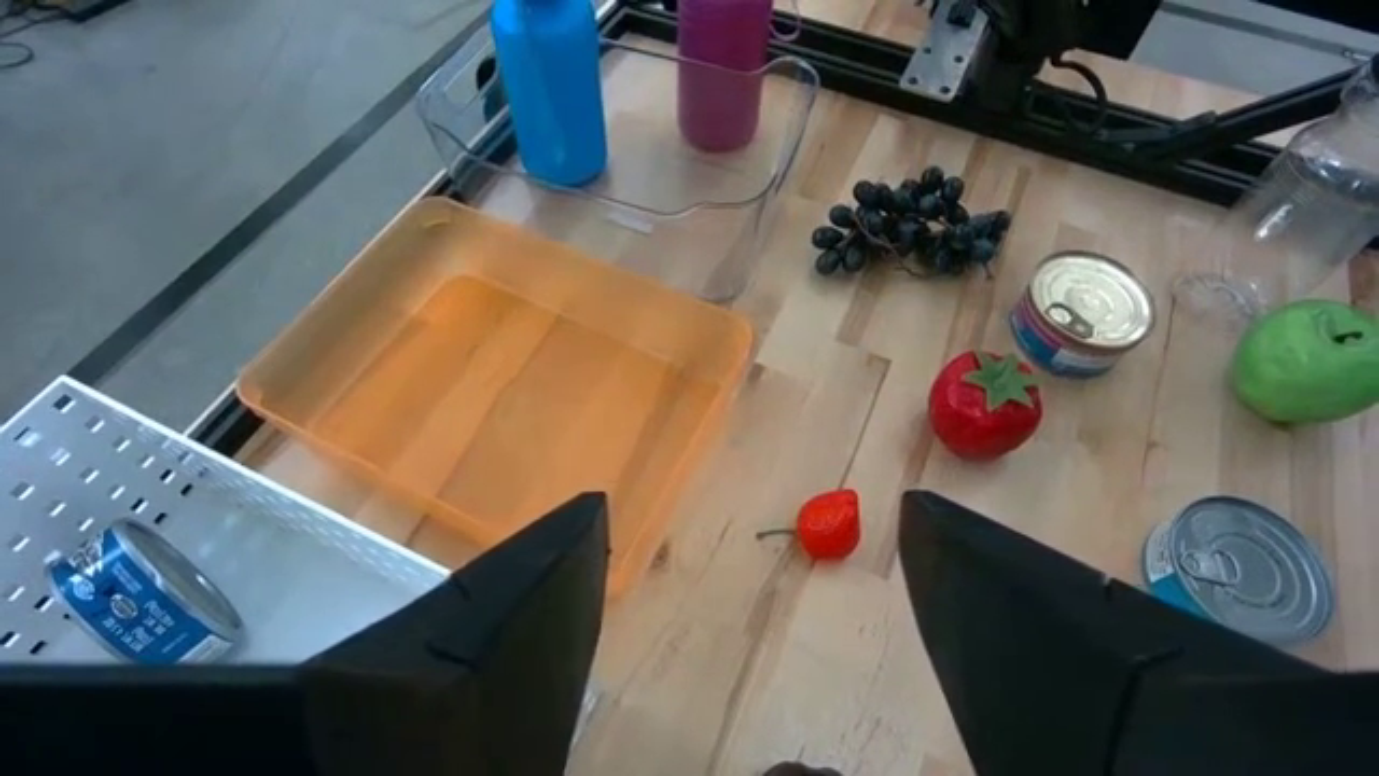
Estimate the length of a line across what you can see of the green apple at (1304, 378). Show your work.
Actual size: about 7.8 cm
Edges: (1304, 300), (1304, 421)
Size in the image = 421 - 300 = 121 px
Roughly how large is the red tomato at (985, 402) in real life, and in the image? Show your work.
Actual size: about 6.2 cm
Edges: (934, 425), (1033, 382)
Size in the image = sqrt((1033 - 934)^2 + (425 - 382)^2) = 108 px
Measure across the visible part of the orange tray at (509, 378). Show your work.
Actual size: about 19.6 cm
Edges: (434, 517), (544, 241)
Size in the image = sqrt((544 - 434)^2 + (517 - 241)^2) = 297 px
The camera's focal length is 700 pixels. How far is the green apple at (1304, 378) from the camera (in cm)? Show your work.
Distance from the camera = focal length * actual size / size in the image = 700 * 7.8 / 121 = 45.1 cm
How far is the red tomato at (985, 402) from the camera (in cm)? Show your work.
Distance from the camera = focal length * actual size / size in the image = 700 * 6.2 / 108 = 40.2 cm
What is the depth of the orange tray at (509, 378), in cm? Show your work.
Distance from the camera = focal length * actual size / size in the image = 700 * 19.6 / 297 = 46.2 cm
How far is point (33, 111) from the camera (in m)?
1.985
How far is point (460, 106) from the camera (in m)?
0.609
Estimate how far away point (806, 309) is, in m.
0.519
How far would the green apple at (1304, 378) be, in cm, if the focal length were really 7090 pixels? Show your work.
Distance from the camera = focal length * actual size / size in the image = 7090 * 7.8 / 121 = 457.0 cm
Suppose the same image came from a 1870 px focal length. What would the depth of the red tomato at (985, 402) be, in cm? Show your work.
Distance from the camera = focal length * actual size / size in the image = 1870 * 6.2 / 108 = 107.4 cm
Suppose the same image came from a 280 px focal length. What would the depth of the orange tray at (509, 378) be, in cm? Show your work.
Distance from the camera = focal length * actual size / size in the image = 280 * 19.6 / 297 = 18.5 cm
